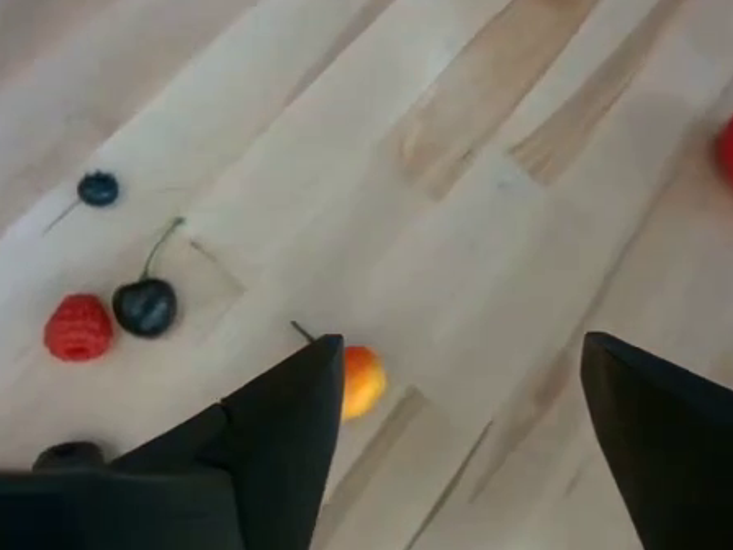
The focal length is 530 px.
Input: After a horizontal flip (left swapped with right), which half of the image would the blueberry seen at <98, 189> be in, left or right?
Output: right
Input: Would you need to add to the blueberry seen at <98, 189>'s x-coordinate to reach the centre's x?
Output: yes
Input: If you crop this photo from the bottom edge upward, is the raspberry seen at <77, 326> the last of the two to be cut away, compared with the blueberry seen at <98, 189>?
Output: no
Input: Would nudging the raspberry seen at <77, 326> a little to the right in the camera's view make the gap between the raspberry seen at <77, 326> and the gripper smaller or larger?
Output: smaller
